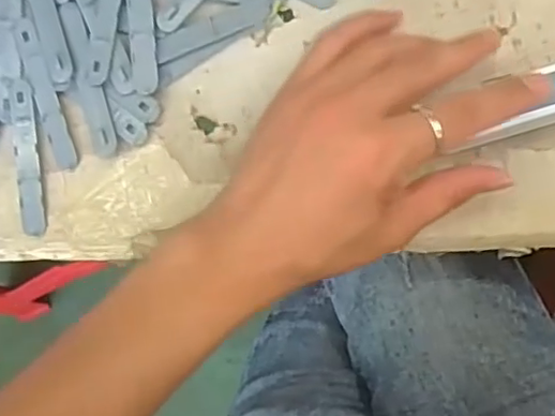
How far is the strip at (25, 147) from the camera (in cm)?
39.5
